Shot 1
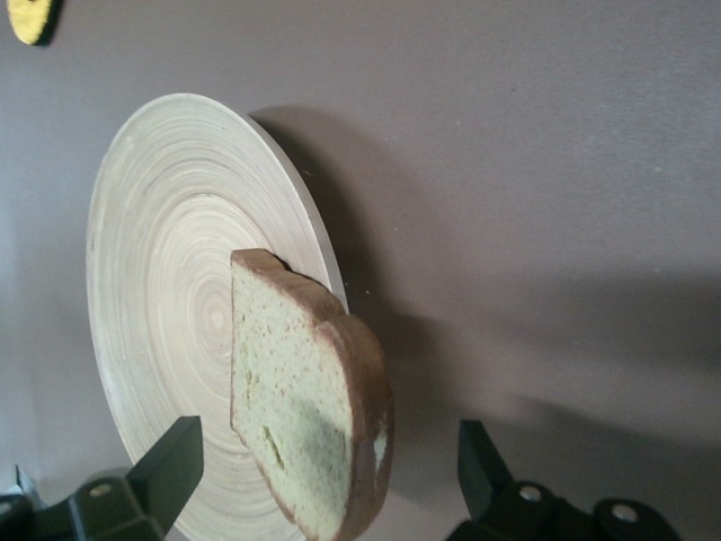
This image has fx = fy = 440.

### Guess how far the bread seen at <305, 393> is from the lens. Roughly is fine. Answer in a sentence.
It's about 186mm away.

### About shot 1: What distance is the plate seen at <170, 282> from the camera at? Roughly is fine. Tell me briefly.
Roughly 346mm from the viewpoint.

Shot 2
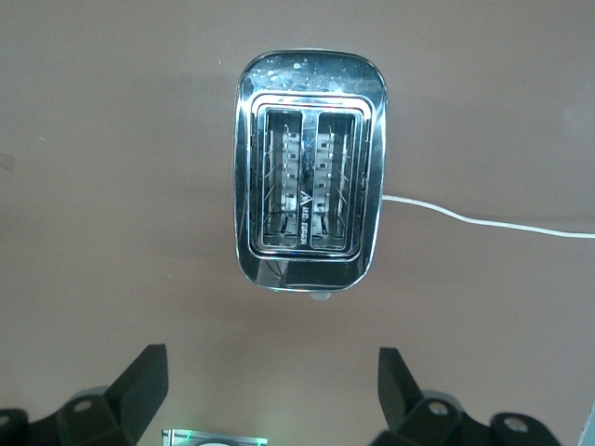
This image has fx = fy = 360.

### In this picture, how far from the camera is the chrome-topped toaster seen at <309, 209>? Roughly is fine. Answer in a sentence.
The camera is 372mm from the chrome-topped toaster seen at <309, 209>.

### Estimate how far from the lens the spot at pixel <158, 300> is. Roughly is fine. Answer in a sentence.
The camera is 602mm from the spot at pixel <158, 300>.

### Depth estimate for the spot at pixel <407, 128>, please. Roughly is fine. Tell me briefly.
Maybe 528mm.

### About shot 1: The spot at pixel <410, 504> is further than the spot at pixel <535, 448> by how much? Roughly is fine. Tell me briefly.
Roughly 47mm farther from the camera.

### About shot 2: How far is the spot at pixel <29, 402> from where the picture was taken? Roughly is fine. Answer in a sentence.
I'd estimate 658mm.

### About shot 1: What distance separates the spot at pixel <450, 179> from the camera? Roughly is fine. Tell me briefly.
Roughly 200mm from the viewpoint.

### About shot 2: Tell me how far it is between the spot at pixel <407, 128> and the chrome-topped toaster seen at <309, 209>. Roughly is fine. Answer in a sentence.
It's about 250mm.

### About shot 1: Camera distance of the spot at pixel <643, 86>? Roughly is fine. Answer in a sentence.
The spot at pixel <643, 86> sits about 150mm away.

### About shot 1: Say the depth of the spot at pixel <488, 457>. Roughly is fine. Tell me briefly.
123mm, roughly.

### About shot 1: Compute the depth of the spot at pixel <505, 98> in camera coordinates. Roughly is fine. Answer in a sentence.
It's about 181mm away.

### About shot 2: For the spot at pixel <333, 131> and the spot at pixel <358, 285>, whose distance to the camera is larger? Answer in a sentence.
The spot at pixel <358, 285> is further.

